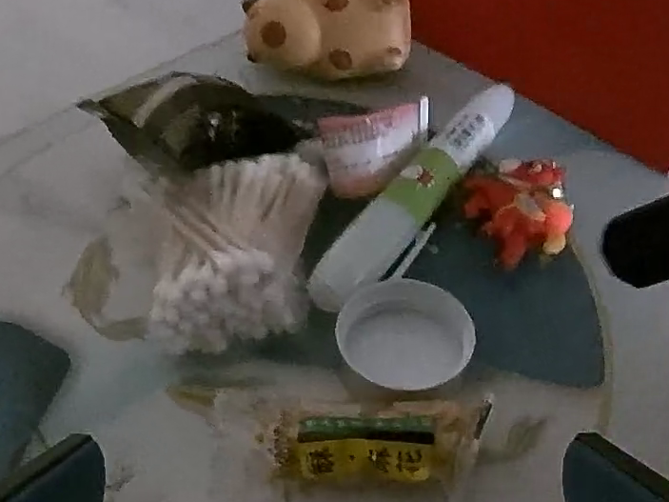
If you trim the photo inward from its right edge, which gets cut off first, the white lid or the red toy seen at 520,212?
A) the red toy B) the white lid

A)

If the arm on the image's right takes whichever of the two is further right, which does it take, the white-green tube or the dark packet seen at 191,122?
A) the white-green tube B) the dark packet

A)

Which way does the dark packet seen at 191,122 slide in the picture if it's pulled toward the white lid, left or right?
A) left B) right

B)

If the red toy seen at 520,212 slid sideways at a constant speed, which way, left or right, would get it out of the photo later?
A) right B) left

B)

